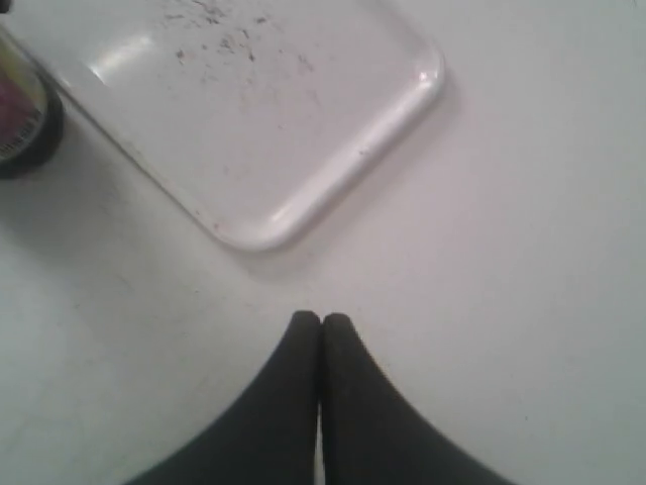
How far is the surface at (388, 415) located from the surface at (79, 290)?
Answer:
244 millimetres
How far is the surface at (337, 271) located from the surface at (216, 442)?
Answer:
237 millimetres
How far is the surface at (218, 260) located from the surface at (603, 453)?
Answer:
266 millimetres
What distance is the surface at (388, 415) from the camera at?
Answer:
76 millimetres
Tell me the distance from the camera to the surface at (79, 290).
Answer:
274 millimetres
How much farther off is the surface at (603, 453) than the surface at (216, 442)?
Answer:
245 millimetres
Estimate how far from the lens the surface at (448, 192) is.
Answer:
326 millimetres
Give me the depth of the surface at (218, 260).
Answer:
291 millimetres
